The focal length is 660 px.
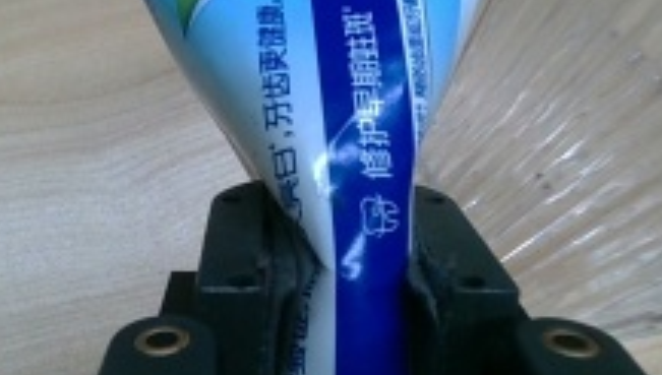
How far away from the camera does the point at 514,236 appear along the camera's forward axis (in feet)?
0.586

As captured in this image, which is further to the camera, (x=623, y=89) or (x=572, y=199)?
(x=572, y=199)

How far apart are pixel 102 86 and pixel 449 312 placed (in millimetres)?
158

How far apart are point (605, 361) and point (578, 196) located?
3.17 inches

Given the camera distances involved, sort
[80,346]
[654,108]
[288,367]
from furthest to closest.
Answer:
[80,346] > [654,108] > [288,367]

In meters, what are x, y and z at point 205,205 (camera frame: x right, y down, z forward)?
(-0.038, 0.006, 0.195)

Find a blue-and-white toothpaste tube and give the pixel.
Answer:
(334, 32)

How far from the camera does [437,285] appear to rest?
8.2cm

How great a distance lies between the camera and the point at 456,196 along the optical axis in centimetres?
19.7

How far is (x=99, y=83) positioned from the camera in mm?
203

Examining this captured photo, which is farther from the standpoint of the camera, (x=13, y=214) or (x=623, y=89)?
(x=13, y=214)

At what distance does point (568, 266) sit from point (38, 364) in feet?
0.449

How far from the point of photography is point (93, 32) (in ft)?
0.689

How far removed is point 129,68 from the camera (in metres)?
0.207

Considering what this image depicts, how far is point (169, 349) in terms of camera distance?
69mm

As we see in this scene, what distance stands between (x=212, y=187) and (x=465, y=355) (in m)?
0.131

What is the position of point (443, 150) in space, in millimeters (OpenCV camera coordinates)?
(32, -10, 194)

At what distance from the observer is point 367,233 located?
8.5cm
